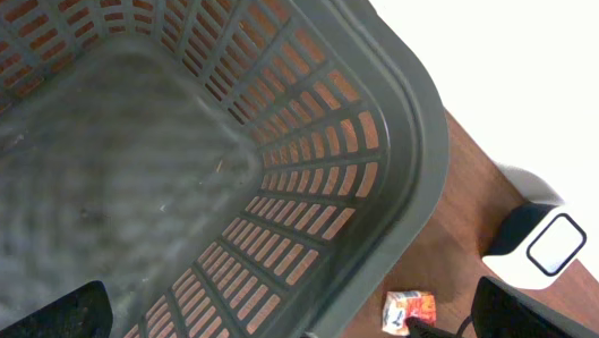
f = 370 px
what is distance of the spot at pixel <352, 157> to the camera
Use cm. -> 27.1 cm
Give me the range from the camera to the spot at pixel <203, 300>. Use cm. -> 30.2 cm
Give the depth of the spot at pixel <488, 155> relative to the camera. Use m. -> 0.609 m
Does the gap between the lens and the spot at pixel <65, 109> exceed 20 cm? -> yes
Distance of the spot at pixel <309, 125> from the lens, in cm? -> 31.5 cm
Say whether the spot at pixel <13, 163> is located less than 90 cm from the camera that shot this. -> yes
